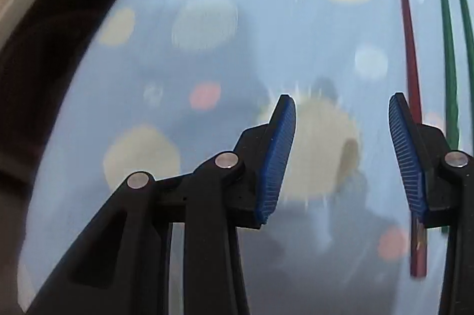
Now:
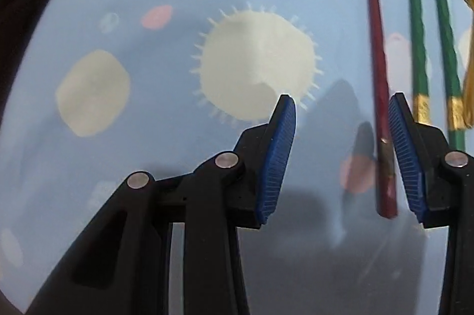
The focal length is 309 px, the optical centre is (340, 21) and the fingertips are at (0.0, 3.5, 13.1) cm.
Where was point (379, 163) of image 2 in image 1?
[411, 235]
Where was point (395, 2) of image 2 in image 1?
[432, 79]
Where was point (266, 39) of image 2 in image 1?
[313, 123]
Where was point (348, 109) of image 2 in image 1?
[386, 191]
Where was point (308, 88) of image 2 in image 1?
[351, 171]
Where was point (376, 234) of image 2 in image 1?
[406, 291]
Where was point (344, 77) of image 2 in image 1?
[385, 160]
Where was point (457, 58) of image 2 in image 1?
out of view
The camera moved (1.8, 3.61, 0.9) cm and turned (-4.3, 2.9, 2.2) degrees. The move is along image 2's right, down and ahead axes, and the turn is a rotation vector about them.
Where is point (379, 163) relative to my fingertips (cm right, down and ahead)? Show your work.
Same point in image 1: (411, 235)
Lens distortion: too large to triangulate
Depth ≈ 13.8 cm
Right of the camera ≈ 1.9 cm
Down from the camera ≈ 7.0 cm
From the fingertips = (right, down, depth) - fingertips = (1.9, 7.0, 13.8) - (0.0, 3.5, 13.1) = (1.9, 3.5, 0.7) cm
Between the fingers? no
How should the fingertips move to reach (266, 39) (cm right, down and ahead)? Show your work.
Same point in image 1: (313, 123)
Lens distortion: small
With the camera's turn undone = (313, 123) rotated by (4.3, -2.9, -2.2) degrees = (301, 100)
Disparity in y = 100 - 39 = 61 px
Pixels from centre = 100 - 21 = 79 px
Depth = (focal length * move down - pixels from centre * move ahead) / disparity = (309 * 3.61 - 79 * 0.9) / 61 = (1115.49 - 71.1) / 61 = 1044.39 / 61 = 17.1 cm
Right of the camera ≈ -4.3 cm
Down from the camera ≈ 1.1 cm
From the fingertips = (right, down, depth) - fingertips = (-4.3, 1.1, 17.1) - (0.0, 3.5, 13.1) = (-4.3, -2.4, 4.0) cm
Between the fingers? no
